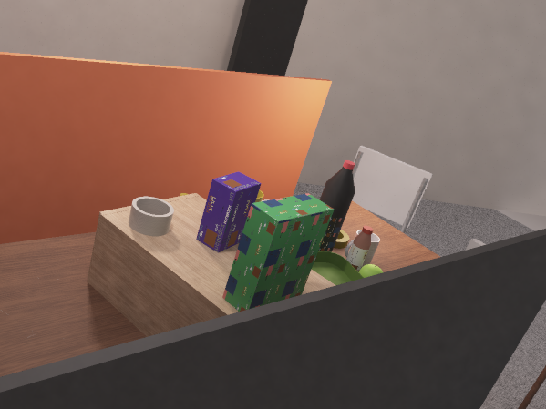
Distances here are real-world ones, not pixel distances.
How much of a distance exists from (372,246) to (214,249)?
678 millimetres

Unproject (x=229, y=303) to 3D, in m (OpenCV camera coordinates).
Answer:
(-0.082, 0.187, 1.080)

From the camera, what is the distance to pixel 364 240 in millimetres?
1703

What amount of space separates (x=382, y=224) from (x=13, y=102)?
1.333m

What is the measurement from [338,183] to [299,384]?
776mm

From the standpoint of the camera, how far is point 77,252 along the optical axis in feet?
4.606

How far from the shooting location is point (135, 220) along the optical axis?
1210mm

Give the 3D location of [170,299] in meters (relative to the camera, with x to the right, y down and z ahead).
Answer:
(-0.204, 0.190, 1.136)

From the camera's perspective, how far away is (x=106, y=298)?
1273 mm

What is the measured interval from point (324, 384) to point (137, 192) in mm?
1097

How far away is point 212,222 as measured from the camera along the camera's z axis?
48.34 inches

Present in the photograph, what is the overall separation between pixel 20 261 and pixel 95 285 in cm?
18.9

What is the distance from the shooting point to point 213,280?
3.729 ft

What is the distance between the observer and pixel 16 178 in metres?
1.600

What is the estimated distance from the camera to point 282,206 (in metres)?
1.037

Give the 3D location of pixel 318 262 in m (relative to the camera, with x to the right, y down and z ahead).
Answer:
(0.135, 0.174, 1.736)

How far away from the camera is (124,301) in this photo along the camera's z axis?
1.232 m

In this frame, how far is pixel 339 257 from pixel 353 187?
219 mm
